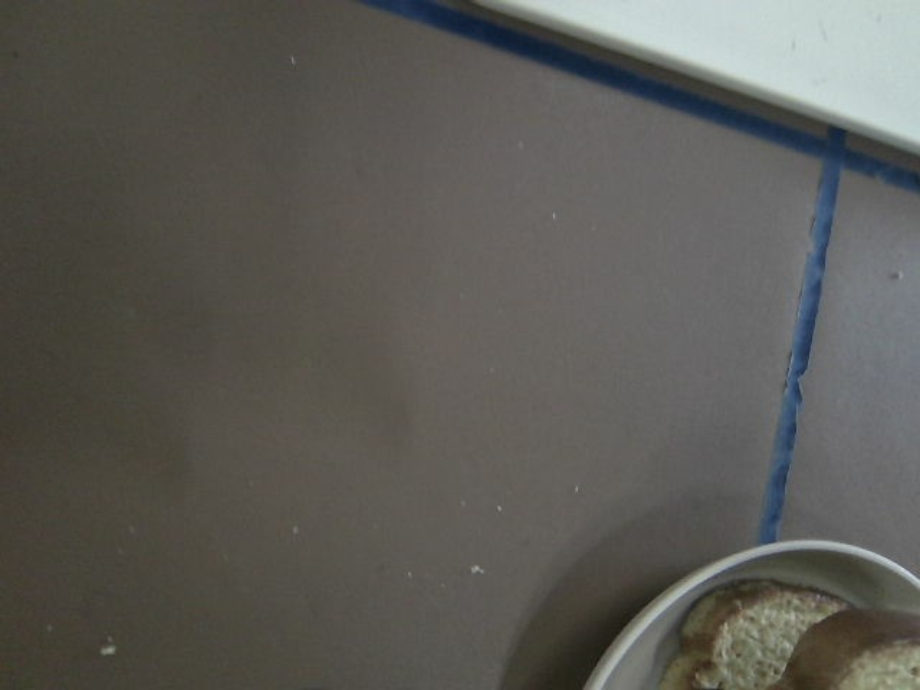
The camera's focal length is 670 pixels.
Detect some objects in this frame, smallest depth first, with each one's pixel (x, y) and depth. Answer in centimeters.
bread slice: [853, 649], 21.7 cm
bread slice: [739, 636], 24.4 cm
white bowl: [637, 659], 25.8 cm
blue tape: [565, 61], 26.3 cm
blue tape: [804, 329], 28.7 cm
white board: [853, 65], 29.3 cm

